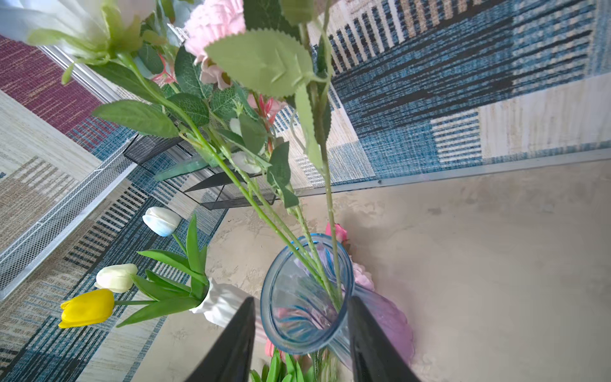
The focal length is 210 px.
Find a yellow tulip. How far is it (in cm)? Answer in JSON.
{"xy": [87, 309], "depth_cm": 24.0}
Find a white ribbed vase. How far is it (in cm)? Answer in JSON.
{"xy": [223, 300], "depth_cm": 35.2}
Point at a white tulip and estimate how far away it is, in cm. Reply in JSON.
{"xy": [113, 277], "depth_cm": 28.7}
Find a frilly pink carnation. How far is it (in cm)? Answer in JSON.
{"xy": [215, 21], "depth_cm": 15.1}
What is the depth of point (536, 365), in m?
0.242
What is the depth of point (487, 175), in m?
0.390
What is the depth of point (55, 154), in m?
0.574
